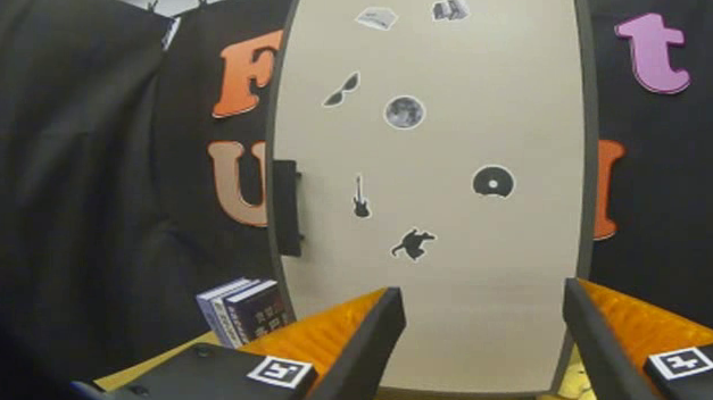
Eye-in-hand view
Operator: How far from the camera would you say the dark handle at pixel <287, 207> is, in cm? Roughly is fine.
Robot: 44
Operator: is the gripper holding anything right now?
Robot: no, nothing between the jaws
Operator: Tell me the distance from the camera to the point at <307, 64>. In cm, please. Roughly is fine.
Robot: 45
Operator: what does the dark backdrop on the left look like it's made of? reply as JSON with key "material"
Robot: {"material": "fabric"}
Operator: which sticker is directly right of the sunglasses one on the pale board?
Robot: The round grey moon sticker is to the right of the sunglasses.
